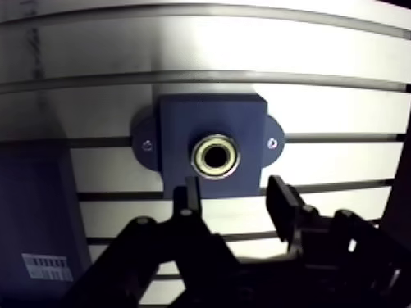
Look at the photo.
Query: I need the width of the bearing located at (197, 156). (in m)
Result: About 0.033 m.
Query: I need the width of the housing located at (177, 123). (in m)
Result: About 0.078 m.
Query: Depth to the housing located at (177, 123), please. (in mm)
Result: About 213 mm.
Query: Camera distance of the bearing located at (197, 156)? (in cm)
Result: About 21.7 cm.
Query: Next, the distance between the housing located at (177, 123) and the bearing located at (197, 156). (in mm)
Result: About 26 mm.
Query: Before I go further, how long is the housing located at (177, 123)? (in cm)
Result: About 11.8 cm.
